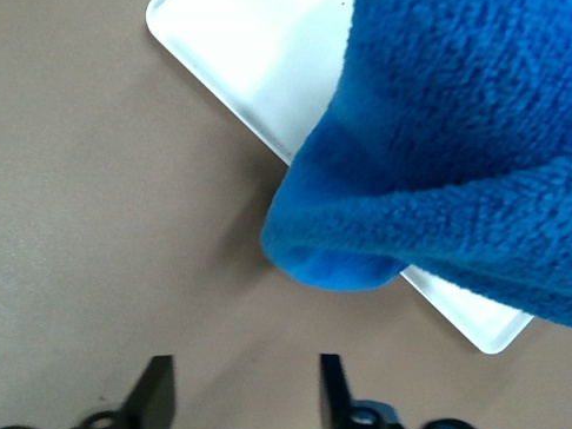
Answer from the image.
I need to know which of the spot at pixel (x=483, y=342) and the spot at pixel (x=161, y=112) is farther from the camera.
That's the spot at pixel (x=483, y=342).

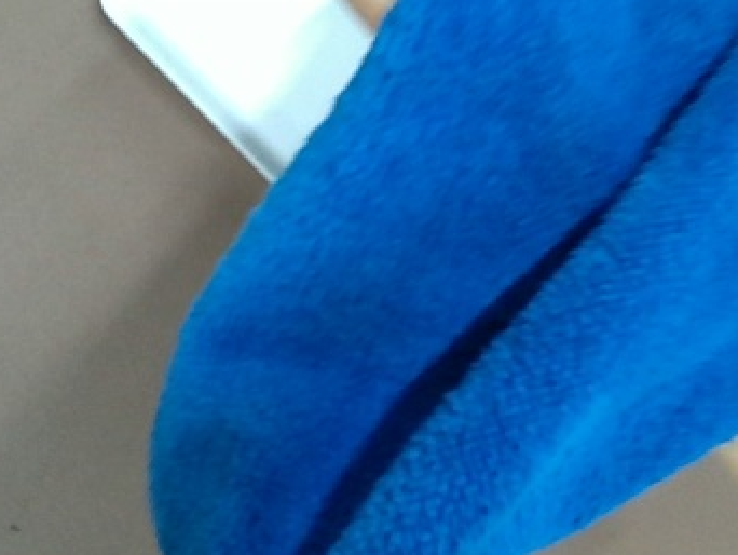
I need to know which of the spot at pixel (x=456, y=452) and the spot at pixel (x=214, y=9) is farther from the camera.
That's the spot at pixel (x=214, y=9).

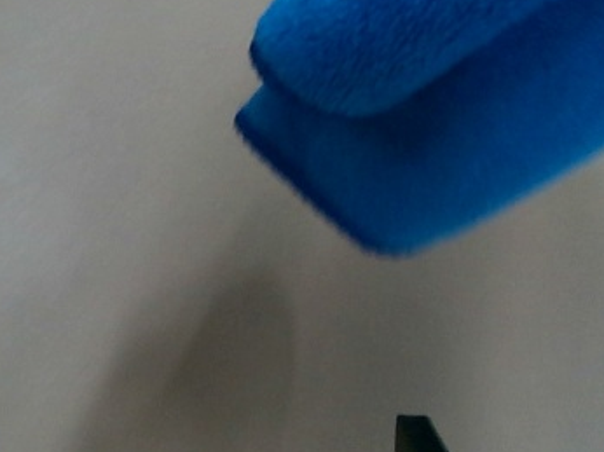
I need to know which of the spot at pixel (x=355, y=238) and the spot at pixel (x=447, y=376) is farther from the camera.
That's the spot at pixel (x=447, y=376).

